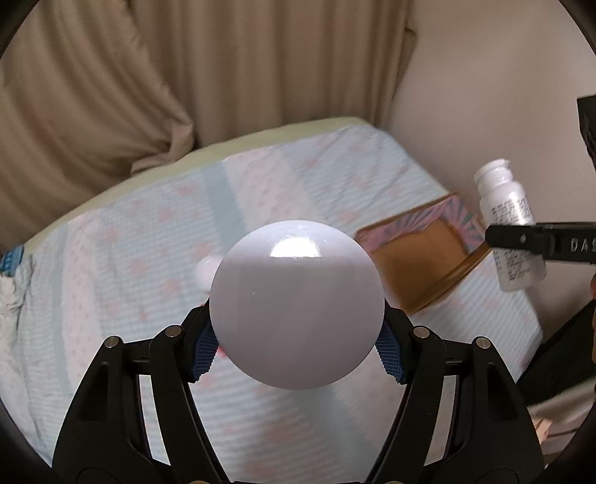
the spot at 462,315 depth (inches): 16.2
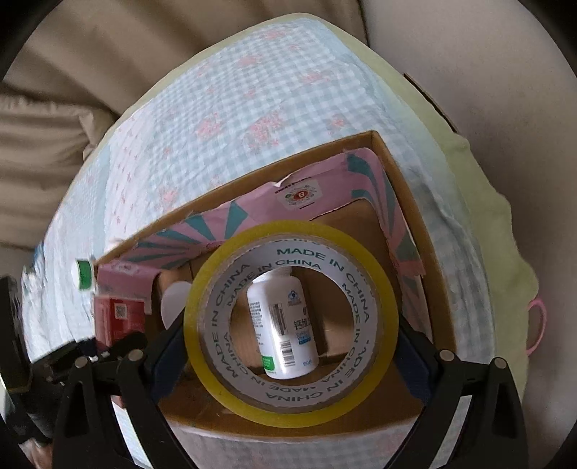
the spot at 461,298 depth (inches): 6.3
